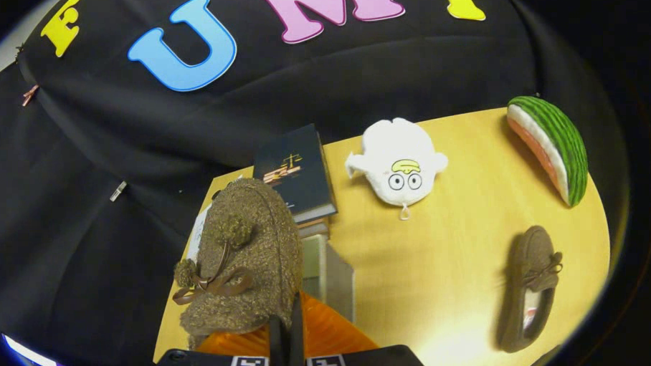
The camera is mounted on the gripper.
Relative to the camera, is the white plush at x=397, y=163 nearer than the orange box at x=317, y=336? (Y/N) -> N
Where along the depth axis is the light wooden table at x=454, y=268, counting from the camera? In centimetres, please. -> 32.8 centimetres
I need to know which is nearer the camera, the dark book at x=297, y=172 or the spot at pixel x=226, y=64. -> The dark book at x=297, y=172
Which has the larger depth value, the spot at pixel x=127, y=119 or the spot at pixel x=299, y=312? -> The spot at pixel x=127, y=119
Which of the two, the spot at pixel x=106, y=286 or the spot at pixel x=244, y=327, is further from the camera? -> The spot at pixel x=106, y=286
I'd like the distance from the camera to the spot at pixel x=368, y=51. In centimetres, please. -> 54.7 centimetres
What's the depth of the spot at pixel x=204, y=193 in this frame? In centimetres, please. -> 95.1 centimetres
